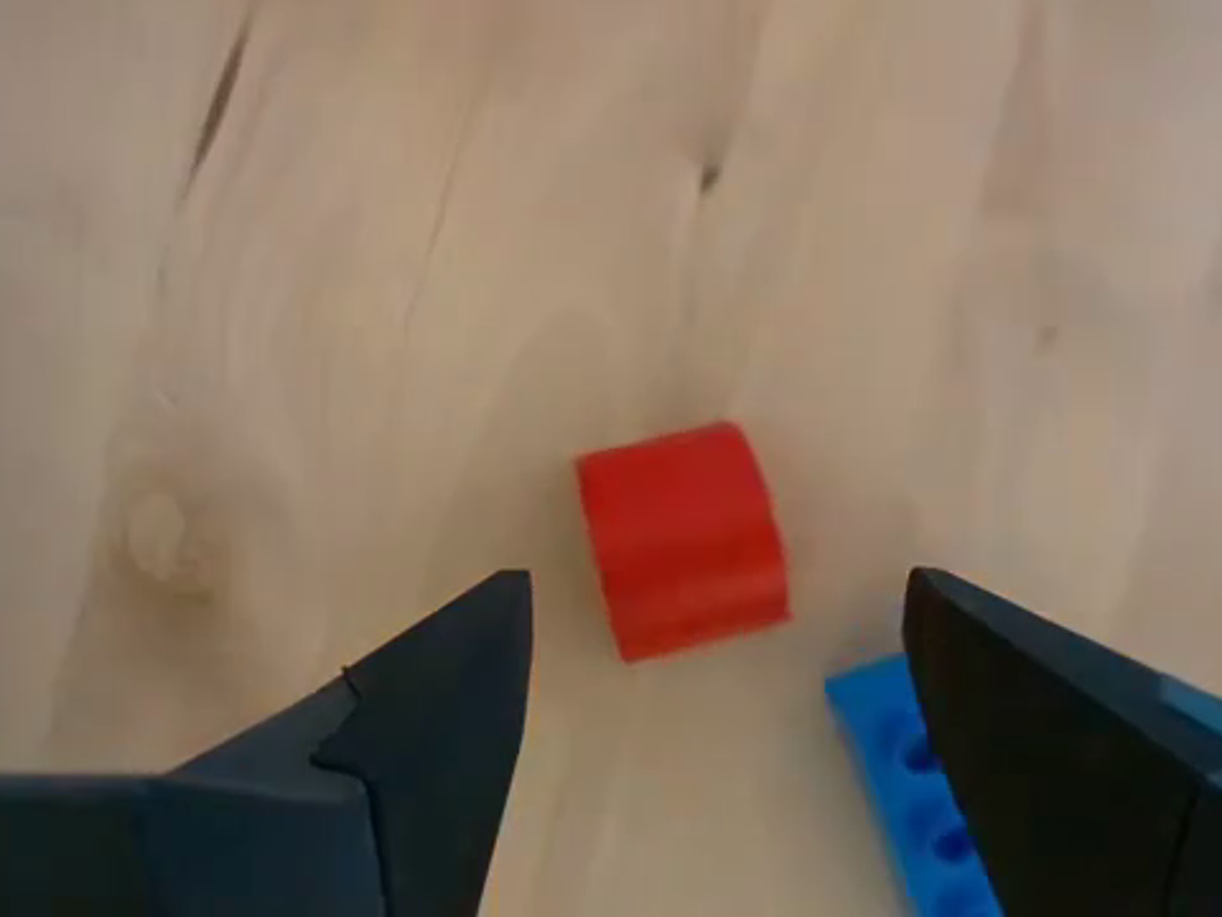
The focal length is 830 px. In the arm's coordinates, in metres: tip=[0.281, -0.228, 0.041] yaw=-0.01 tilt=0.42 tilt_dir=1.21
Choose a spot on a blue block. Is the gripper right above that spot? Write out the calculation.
Blue block: at (907, 788)
Spot straight below the gripper: (660, 585)
Gap right in the image: about 0.046 m
Gap up in the image: about -0.040 m
Image right, in the arm's axes = (cos(yaw), sin(yaw)) = (cos(-0.01), sin(-0.01)) = (1.000, -0.010)
Image up, in the arm's axes = (-sin(yaw), cos(yaw)) = (0.010, 1.000)
Move = gap right * image right + gap up * image up = 0.046 * (1.000, -0.010) + (-0.040) * (0.010, 1.000) = (0.046, -0.040) m
New position = tip + move = (0.281, -0.228) + (0.046, -0.040) = (0.327, -0.268) m
Distance to move = sqrt(0.046^2 + (-0.040)^2) = 0.061 m
Lined up (within 0.02 m)? 0.061 >= 0.02, so no
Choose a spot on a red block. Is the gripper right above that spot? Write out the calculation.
Red block: at (686, 538)
Spot straight below the gripper: (660, 585)
Gap right in the image: about 0.004 m
Gap up in the image: about 0.007 m
Image right, in the arm's axes = (cos(yaw), sin(yaw)) = (cos(-0.01), sin(-0.01)) = (1.000, -0.010)
Image up, in the arm's axes = (-sin(yaw), cos(yaw)) = (0.010, 1.000)
Move = gap right * image right + gap up * image up = 0.004 * (1.000, -0.010) + 0.007 * (0.010, 1.000) = (0.004, 0.007) m
New position = tip + move = (0.281, -0.228) + (0.004, 0.007) = (0.285, -0.221) m
Distance to move = sqrt(0.004^2 + 0.007^2) = 0.008 m
Lined up (within 0.02 m)? 0.008 < 0.02, so yes
